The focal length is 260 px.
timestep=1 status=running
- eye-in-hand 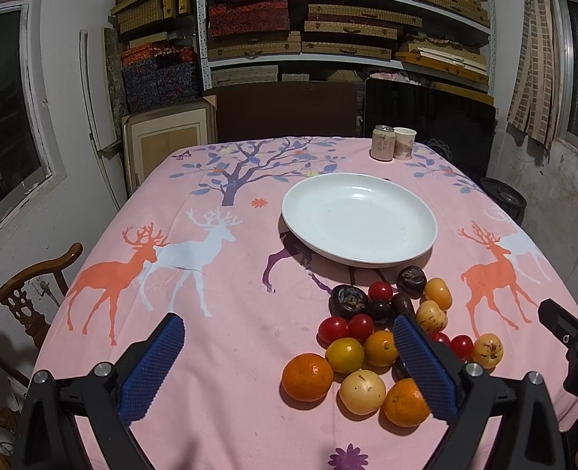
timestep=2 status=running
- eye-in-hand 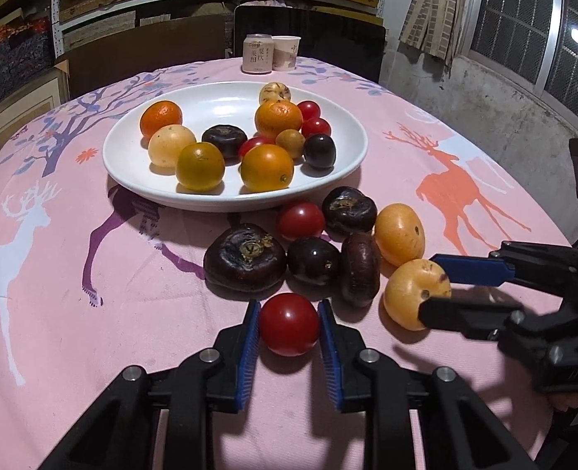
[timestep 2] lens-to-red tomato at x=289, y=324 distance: 10.2 cm.
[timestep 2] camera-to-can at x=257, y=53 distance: 43.3 cm.
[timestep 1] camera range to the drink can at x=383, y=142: 62.7 cm.
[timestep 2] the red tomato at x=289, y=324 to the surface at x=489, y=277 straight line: 12.8 cm.
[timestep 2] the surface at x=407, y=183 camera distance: 24.0 cm.
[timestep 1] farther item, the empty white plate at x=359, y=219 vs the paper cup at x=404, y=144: The paper cup.
